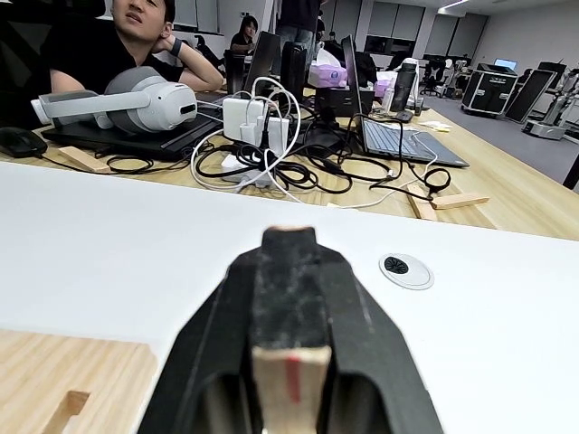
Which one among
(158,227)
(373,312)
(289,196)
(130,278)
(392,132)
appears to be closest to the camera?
(373,312)

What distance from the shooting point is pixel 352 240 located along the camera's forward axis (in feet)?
1.136

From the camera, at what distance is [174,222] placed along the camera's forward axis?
1.105 ft

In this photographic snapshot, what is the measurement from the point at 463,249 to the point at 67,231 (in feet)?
1.546

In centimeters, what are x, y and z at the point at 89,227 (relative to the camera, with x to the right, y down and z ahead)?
(-22.7, -0.7, 31.3)

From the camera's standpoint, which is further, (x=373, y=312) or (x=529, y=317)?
(x=529, y=317)

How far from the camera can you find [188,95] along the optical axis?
0.557m

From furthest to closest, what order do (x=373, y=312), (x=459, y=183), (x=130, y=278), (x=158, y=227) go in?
(x=459, y=183) → (x=158, y=227) → (x=130, y=278) → (x=373, y=312)

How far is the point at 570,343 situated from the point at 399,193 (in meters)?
0.313

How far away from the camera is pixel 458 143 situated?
0.869m

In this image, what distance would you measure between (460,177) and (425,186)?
5.14 inches

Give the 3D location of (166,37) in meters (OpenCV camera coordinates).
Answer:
(-0.455, -0.726, 1.019)

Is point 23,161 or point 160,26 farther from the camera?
point 160,26

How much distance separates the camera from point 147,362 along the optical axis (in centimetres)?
17.0

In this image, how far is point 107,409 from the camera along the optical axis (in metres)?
0.147

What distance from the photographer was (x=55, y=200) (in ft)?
1.149

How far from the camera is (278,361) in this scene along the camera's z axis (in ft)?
0.192

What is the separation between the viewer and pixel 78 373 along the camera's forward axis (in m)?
0.159

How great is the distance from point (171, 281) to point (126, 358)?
0.315 feet

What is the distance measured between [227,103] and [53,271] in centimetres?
40.6

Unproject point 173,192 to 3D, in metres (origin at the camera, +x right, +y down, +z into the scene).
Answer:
(-0.168, -0.060, 0.400)

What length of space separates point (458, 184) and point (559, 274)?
0.922 ft

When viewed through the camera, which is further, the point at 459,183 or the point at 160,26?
the point at 160,26
